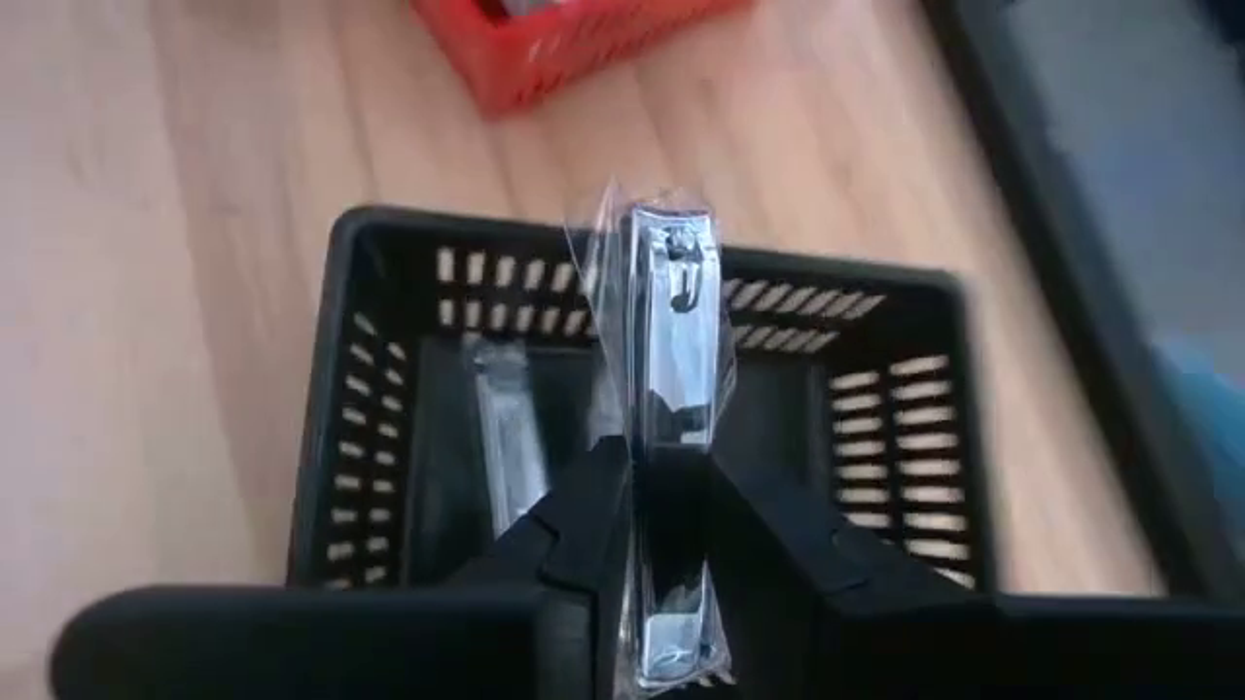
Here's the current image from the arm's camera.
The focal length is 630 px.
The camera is 18.1 cm above the work surface.
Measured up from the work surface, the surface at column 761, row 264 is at 5.0 cm.
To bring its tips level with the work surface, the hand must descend 7.7 cm.
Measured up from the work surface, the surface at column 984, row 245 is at 0.0 cm.
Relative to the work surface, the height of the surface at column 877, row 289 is 4.7 cm.
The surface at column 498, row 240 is 5.0 cm above the work surface.
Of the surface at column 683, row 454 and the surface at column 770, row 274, the surface at column 683, row 454 is higher.
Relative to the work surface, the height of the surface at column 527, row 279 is 3.7 cm.
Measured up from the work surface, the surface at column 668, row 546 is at 8.4 cm.
